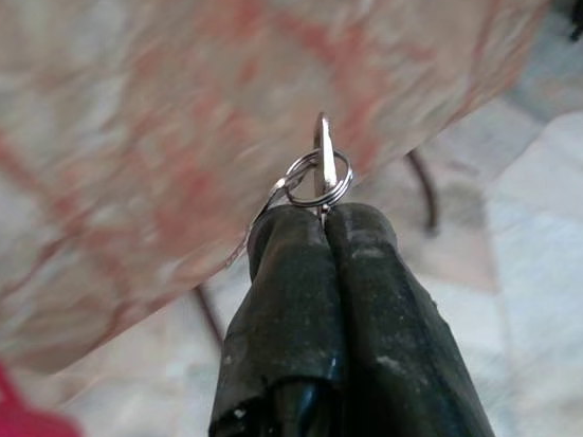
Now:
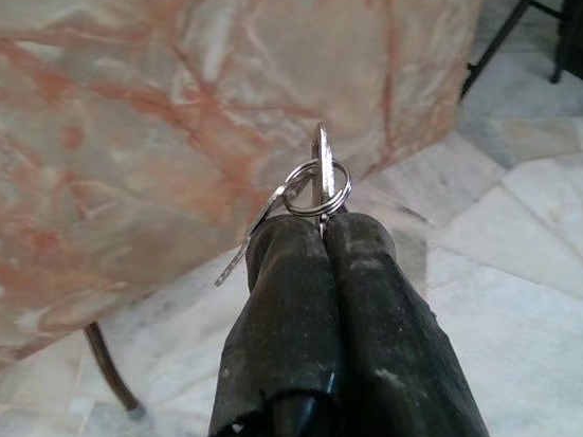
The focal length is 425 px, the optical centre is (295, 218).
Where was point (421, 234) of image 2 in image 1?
[476, 186]
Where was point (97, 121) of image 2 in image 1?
[271, 55]
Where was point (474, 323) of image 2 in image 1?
[537, 263]
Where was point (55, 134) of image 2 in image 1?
[235, 68]
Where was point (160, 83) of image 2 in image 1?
[326, 16]
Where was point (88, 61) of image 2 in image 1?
out of view
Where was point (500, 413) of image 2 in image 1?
[574, 340]
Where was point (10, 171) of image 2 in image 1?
[192, 107]
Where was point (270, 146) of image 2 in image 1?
[389, 89]
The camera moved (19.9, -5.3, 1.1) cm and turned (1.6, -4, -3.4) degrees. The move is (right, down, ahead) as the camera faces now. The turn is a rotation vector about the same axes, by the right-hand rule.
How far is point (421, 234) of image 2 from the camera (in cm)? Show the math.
In image 1: (476, 186)
Lens distortion: small
Corrected for the turn = (476, 186) rotated by (-1.6, 4, 3.4) degrees = (513, 209)
Disparity in x = 513 - 421 = 92 px
Pixels from centre = 513 - 295 = 218 px
Depth = (focal length * move right - pixels from centre * move ahead) / disparity = (425 * 19.9 - 218 * 1.1) / 92 = (8457.5 - 239.8) / 92 = 8217.7 / 92 = 89.3 cm
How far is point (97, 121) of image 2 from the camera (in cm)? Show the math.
In image 1: (271, 55)
Lens distortion: small
Corrected for the turn = (271, 55) rotated by (-1.6, 4, 3.4) degrees = (310, 68)
Disparity in x = 310 - 97 = 213 px
Pixels from centre = 310 - 295 = 15 px
Depth = (focal length * move right - pixels from centre * move ahead) / disparity = (425 * 19.9 - 15 * 1.1) / 213 = (8457.5 - 16.5) / 213 = 8441 / 213 = 39.6 cm
